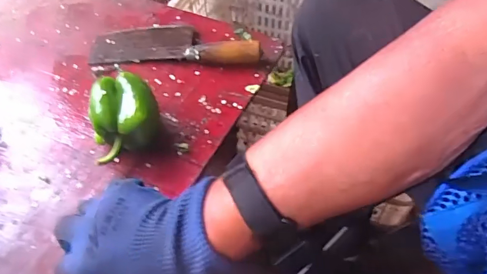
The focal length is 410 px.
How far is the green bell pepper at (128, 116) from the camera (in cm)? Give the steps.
Opposite edges: (117, 70), (117, 156)
True size parallel to the image plane ~ 9.8 cm
Size in pixels = 156 - 70 = 86 px
Depth = focal length * true size / size in pixels = 410 * 9.8 / 86 = 46.7 cm
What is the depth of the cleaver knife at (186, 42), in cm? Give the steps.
Opposite edges: (91, 46), (260, 44)
True size parallel to the image plane ~ 24.4 cm
Size in pixels = sqrt((260 - 91)**2 + (46 - 44)**2) = 169 px
Depth = focal length * true size / size in pixels = 410 * 24.4 / 169 = 59.2 cm
